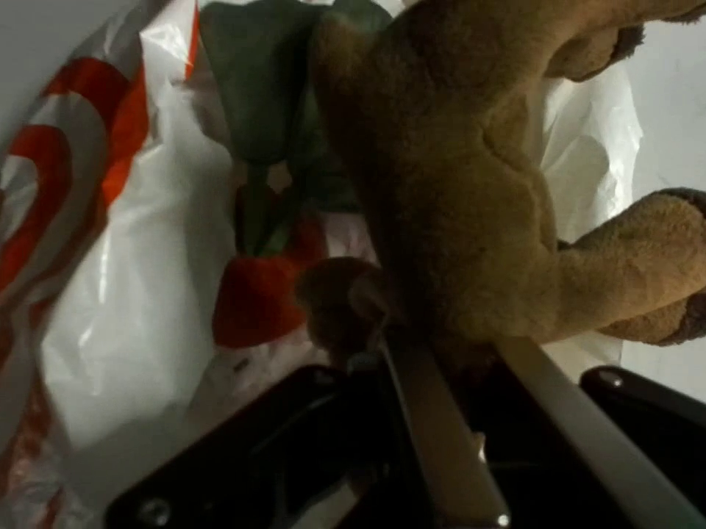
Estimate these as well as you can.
pixel (606, 310) camera depth:
0.13 m.
pixel (471, 298) distance to camera:
0.12 m.
depth order pixel (476, 352) vs pixel (645, 145) - farther:
Pixel (645, 145).
nearer to lens (pixel (684, 355) / pixel (401, 236)):
Pixel (401, 236).
